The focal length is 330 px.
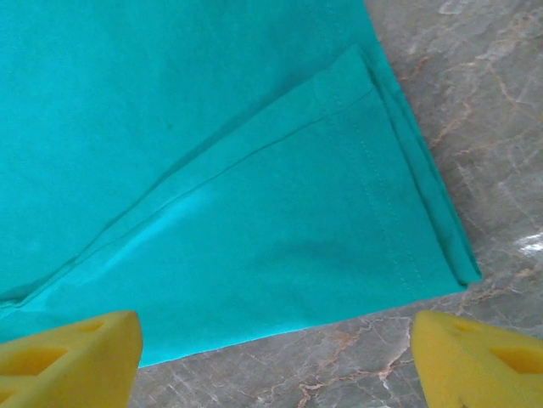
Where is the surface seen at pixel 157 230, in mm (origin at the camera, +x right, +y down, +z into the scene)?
(-67, 17, 189)

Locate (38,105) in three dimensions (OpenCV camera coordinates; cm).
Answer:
(-13.8, -5.6, 19.2)

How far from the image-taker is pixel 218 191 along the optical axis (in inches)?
6.60

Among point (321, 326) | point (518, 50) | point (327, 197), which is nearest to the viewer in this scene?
point (518, 50)

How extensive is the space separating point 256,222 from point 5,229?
0.664 feet

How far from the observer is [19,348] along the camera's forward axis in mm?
70

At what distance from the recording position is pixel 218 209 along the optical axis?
0.561ft

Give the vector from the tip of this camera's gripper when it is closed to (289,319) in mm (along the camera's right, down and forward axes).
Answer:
(7, 27, 83)

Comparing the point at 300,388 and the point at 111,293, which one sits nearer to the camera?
the point at 300,388

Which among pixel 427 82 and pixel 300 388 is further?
pixel 300 388

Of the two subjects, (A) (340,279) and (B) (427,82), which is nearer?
(B) (427,82)

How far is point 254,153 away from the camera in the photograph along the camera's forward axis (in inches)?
6.08

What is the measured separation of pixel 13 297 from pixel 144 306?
137mm

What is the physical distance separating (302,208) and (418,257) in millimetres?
55

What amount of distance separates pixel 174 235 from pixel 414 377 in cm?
14.6

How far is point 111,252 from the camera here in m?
0.207

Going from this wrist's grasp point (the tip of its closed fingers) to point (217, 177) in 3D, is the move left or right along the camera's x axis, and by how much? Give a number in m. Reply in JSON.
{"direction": "left", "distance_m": 0.029}

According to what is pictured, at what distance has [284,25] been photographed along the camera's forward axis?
0.437 ft

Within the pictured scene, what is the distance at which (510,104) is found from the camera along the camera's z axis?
117 millimetres

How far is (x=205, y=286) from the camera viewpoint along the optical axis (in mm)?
190

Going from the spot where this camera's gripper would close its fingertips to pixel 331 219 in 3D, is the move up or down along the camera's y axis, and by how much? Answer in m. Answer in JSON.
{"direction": "up", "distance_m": 0.027}

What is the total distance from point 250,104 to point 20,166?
169 millimetres

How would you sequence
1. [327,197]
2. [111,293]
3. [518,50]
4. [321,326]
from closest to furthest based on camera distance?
1. [518,50]
2. [327,197]
3. [321,326]
4. [111,293]

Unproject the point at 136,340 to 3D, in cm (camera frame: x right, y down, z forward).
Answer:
(-3.9, 3.9, 9.2)

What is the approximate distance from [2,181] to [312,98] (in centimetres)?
22.2

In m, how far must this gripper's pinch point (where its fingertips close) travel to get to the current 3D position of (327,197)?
0.071

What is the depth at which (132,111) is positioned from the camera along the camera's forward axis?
171mm
